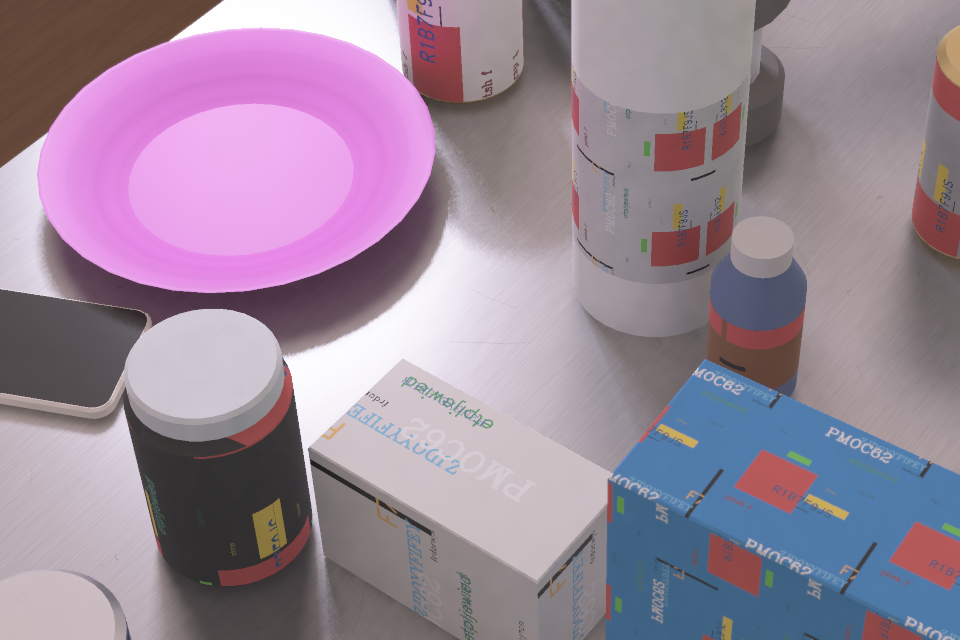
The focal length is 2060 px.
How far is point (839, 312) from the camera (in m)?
1.10
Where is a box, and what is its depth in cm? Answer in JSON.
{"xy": [463, 512], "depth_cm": 91.0}
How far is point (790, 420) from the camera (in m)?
0.63
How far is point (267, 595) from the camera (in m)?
0.98
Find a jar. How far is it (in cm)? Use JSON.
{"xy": [218, 446], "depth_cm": 91.2}
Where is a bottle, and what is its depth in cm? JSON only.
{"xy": [758, 305], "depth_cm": 100.1}
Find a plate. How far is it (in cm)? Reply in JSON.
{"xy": [236, 160], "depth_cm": 119.5}
